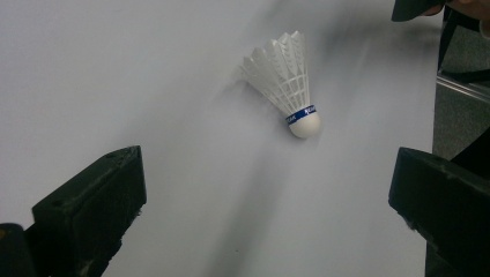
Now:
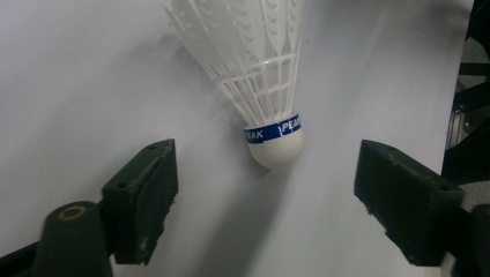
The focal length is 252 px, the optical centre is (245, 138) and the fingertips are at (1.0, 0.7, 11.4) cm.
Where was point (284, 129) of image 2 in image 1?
[306, 112]
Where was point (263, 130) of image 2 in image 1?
[295, 114]
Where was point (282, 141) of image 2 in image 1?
[306, 119]
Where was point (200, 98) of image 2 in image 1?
[259, 109]
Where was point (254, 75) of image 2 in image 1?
[285, 88]
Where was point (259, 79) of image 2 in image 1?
[288, 89]
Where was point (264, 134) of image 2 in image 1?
[296, 117]
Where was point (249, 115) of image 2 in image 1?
[286, 110]
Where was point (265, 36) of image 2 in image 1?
[287, 68]
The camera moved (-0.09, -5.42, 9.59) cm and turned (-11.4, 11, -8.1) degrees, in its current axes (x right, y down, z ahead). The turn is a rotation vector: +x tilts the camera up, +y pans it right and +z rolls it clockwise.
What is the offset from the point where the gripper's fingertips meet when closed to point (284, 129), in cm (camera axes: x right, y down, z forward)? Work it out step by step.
Same point in image 1: (306, 112)
Lens distortion: small
Corrected for the turn = (306, 112) rotated by (11.4, -11, 8.1) degrees = (264, 67)
Parallax in y = 67 - 129 = -62 px
Pixels from centre = 67 - 138 = -71 px
Depth = (focal length * move down - pixels from centre * move ahead) / parallax = (252 * (-5.42) - (-71) * 9.59) / (-62) = (-1365.84 - (-680.89)) / (-62) = -684.95 / (-62) = 11.0 cm
Right of the camera = (x - centre x) * depth / focal length = (284 - 245) * 11.0 / 252 = 1.7 cm
Down from the camera = (y - centre y) * depth / focal length = (129 - 138) * 11.0 / 252 = -0.4 cm
From the fingertips = (right, down, depth) - fingertips = (1.7, -0.4, 11.0) - (1.0, 0.7, 11.4) = (0.7, -1.1, -0.4) cm
Is that point where the fingertips would close? maybe
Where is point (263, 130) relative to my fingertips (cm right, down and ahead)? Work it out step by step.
Same point in image 1: (295, 114)
Lens distortion: small
Corrected for the turn = (295, 114) rotated by (11.4, -11, 8.1) degrees = (253, 67)
Parallax in y = 67 - 130 = -63 px
Pixels from centre = 67 - 138 = -71 px
Depth = (focal length * move down - pixels from centre * move ahead) / parallax = (252 * (-5.42) - (-71) * 9.59) / (-63) = (-1365.84 - (-680.89)) / (-63) = -684.95 / (-63) = 10.9 cm
Right of the camera = (x - centre x) * depth / focal length = (263 - 245) * 10.9 / 252 = 0.8 cm
Down from the camera = (y - centre y) * depth / focal length = (130 - 138) * 10.9 / 252 = -0.3 cm
From the fingertips = (right, down, depth) - fingertips = (0.8, -0.3, 10.9) - (1.0, 0.7, 11.4) = (-0.2, -1.0, -0.5) cm
Is that point where the fingertips would close? maybe
